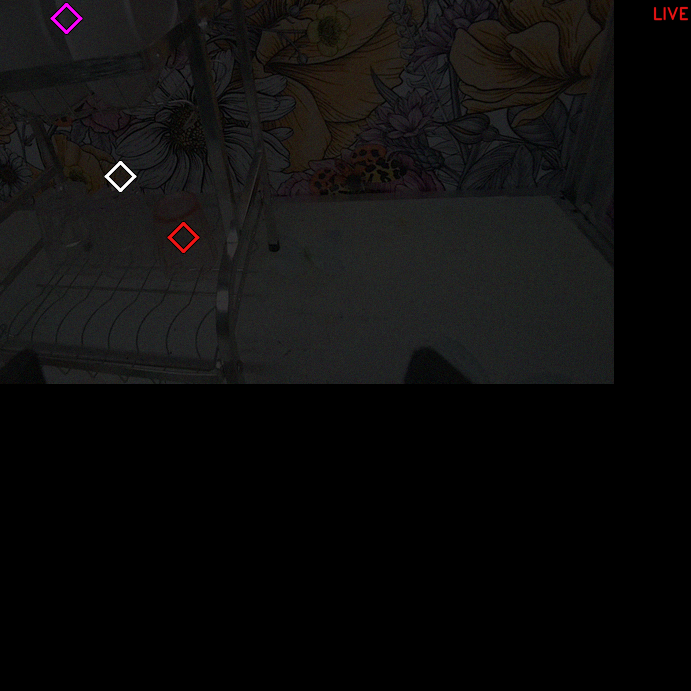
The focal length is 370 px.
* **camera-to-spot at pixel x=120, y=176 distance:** 67.2 centimeters
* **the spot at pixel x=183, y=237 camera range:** 40.7 centimeters
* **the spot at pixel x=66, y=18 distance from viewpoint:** 18.9 centimeters
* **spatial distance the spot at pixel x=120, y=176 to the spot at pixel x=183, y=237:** 35.6 centimeters
